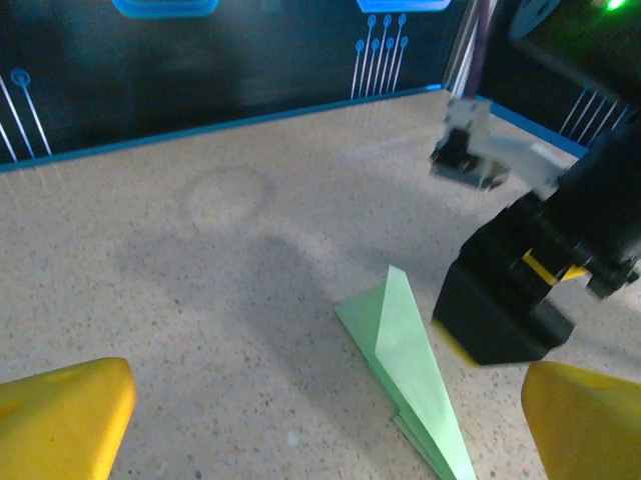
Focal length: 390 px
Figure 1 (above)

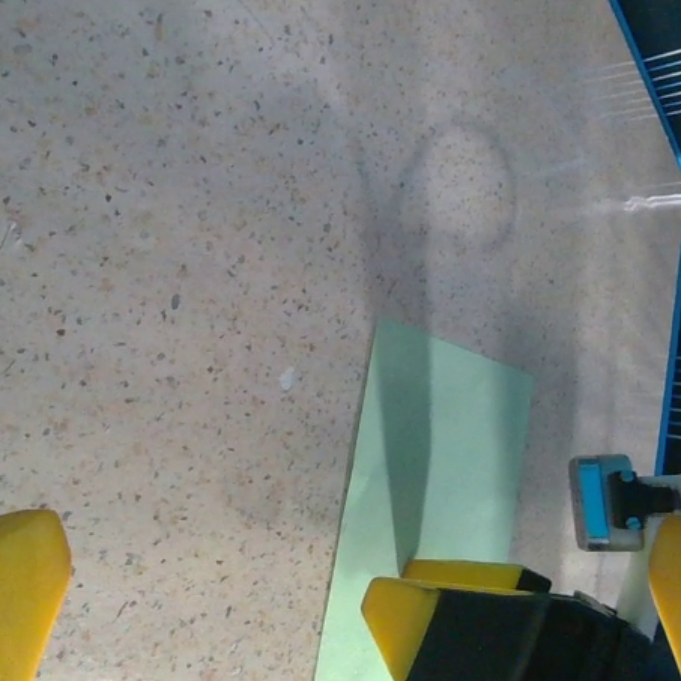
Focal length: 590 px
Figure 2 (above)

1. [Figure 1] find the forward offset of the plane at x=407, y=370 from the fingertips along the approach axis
About 0.155 meters
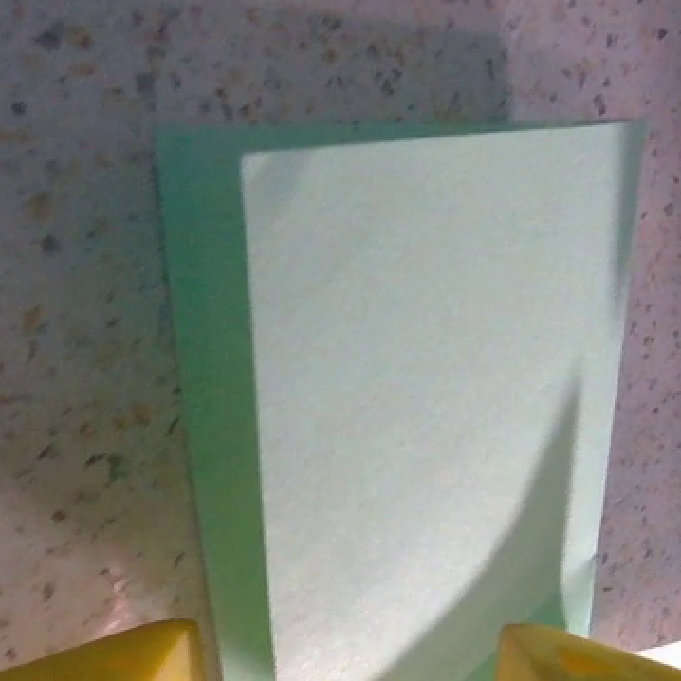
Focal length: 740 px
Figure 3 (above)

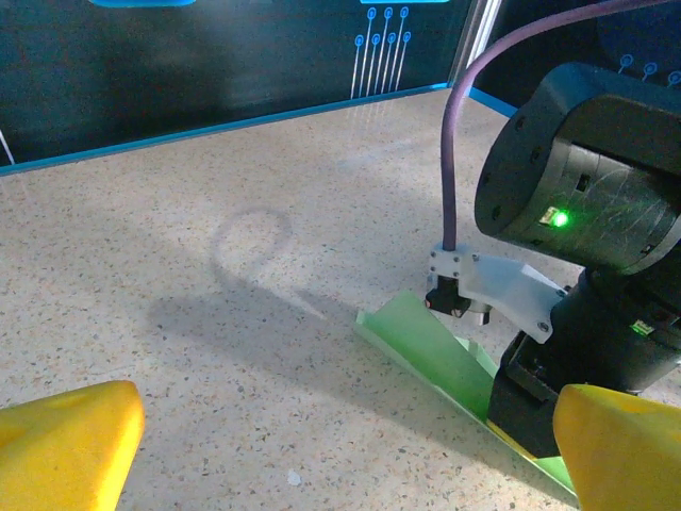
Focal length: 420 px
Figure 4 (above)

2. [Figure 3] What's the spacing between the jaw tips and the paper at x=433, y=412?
About 0.036 meters
